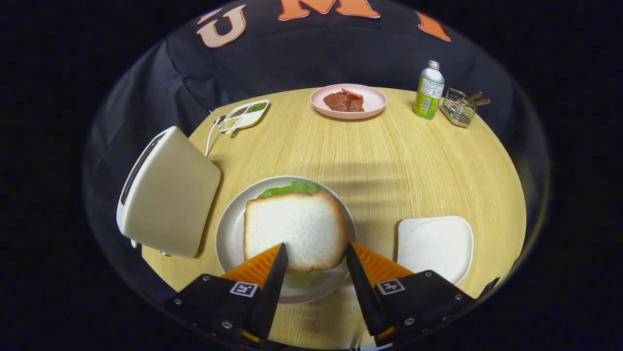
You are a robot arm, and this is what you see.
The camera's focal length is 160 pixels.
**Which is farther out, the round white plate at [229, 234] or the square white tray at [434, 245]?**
The round white plate.

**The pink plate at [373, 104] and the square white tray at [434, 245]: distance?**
40.8 cm.

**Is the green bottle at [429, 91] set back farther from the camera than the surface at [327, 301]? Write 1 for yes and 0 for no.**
1

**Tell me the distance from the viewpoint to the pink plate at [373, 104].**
37.3 cm.

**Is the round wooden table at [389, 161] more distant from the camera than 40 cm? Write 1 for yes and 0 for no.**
0

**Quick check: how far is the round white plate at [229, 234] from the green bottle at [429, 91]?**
52.5 cm.

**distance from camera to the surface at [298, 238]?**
14.5 cm.

